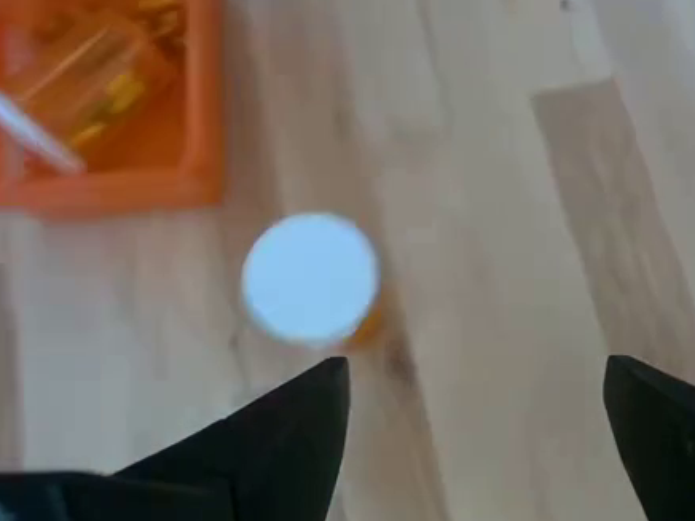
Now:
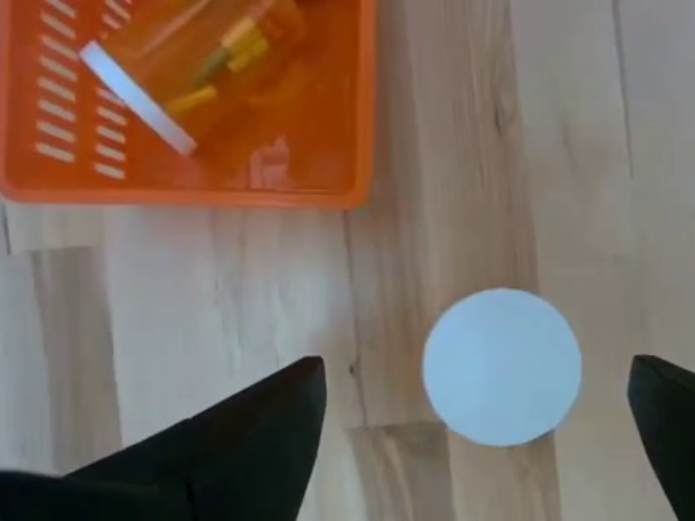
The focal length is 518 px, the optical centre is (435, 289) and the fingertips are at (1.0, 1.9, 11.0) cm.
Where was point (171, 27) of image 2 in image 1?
[51, 75]
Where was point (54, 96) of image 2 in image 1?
out of view
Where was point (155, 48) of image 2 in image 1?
[39, 91]
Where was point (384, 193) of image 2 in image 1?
[249, 190]
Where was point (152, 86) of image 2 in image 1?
[42, 121]
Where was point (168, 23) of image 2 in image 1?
[48, 73]
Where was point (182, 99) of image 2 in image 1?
[75, 134]
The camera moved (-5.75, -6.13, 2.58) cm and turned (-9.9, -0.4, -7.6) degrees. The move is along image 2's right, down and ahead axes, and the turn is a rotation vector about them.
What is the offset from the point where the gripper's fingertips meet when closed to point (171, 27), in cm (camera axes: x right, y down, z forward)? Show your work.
In image 1: (51, 75)
Lens distortion: small
With the camera's turn undone = (51, 75) rotated by (9.9, 0.4, 7.6) degrees = (58, -93)
Parallax in y = -93 − 27 = -120 px
Pixels from centre = -93 − 289 = -382 px
Depth = (focal length × move down − pixels from centre × move ahead) ÷ parallax = (518 × (-6.13) − (-382) × 2.58) ÷ (-120) = (-3175.34 − (-985.56)) ÷ (-120) = -2189.78 ÷ (-120) = 18.2 cm
Right of the camera ≈ -9.4 cm
Down from the camera ≈ -9.3 cm
From the fingertips = (right, down, depth) − fingertips = (-9.4, -9.3, 18.2) − (1.0, 1.9, 11.0) = (-10.4, -11.2, 7.2) cm
Between the fingers? no
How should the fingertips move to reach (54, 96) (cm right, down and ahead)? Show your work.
In image 1: out of view, so can't triangulate
Depth ≈ 17.1 cm
Right of the camera ≈ -12.8 cm
Down from the camera ≈ -6.5 cm
From the fingertips = (right, down, depth) − fingertips = (-12.8, -6.5, 17.1) − (1.0, 1.9, 11.0) = (-13.8, -8.4, 6.1) cm
Between the fingers? no
